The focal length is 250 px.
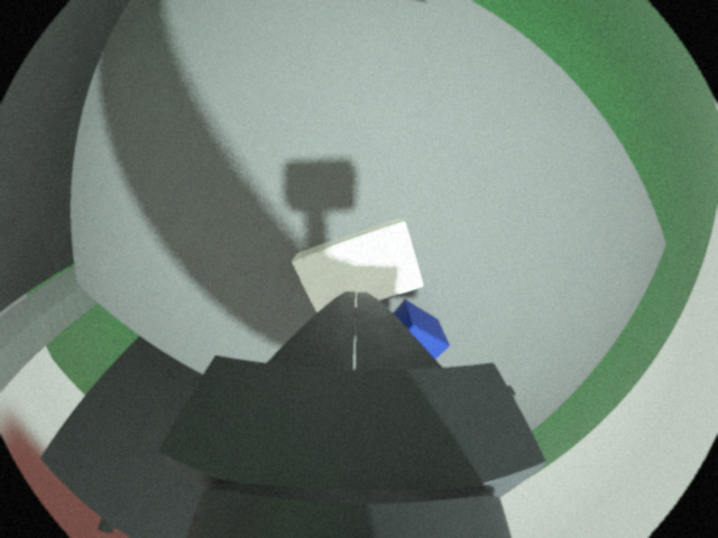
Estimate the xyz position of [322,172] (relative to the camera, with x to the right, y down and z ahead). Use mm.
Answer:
(-27, -73, 174)

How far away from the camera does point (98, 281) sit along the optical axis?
0.216m

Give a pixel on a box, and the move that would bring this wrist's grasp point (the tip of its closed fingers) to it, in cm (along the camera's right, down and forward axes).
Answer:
(360, 265), offset (0.3, -1.9, 3.0)

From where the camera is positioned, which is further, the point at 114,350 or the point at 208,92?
the point at 114,350

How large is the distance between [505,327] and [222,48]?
0.390 m

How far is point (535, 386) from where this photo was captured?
0.276 metres

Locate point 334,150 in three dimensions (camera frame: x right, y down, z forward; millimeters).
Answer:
(-18, -88, 168)

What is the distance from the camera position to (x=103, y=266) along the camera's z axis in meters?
0.206

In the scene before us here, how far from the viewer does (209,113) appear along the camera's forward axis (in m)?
0.151

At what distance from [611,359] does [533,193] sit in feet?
8.147

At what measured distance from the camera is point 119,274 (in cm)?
21.0

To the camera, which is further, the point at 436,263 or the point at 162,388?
the point at 162,388

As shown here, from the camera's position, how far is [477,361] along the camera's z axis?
9.74 inches

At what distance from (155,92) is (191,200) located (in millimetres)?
128

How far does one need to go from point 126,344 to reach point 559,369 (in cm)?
224.2

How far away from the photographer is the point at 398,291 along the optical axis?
0.622 ft

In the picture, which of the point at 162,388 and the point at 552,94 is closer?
the point at 552,94

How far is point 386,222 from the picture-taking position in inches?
7.30
